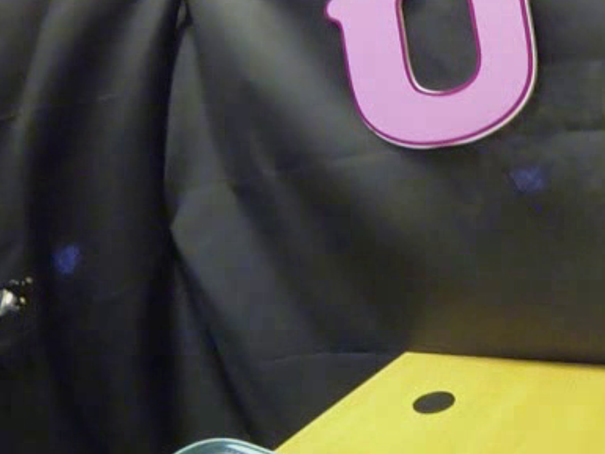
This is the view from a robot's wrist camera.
[INFO] direct distance the surface at column 146, row 371–the surface at column 256, row 201 (meters): 0.390
[INFO] z offset the surface at column 256, row 201 from the surface at column 599, row 437 (meters): 0.487
[INFO] nearest pick (the surface at column 146, row 371, the surface at column 329, row 18): surface at column 329, row 18
[INFO] closest between the surface at column 379, row 387 and the surface at column 230, row 186: surface at column 379, row 387
[INFO] true distance the surface at column 379, row 387 to the surface at column 599, row 437 (meters): 0.340
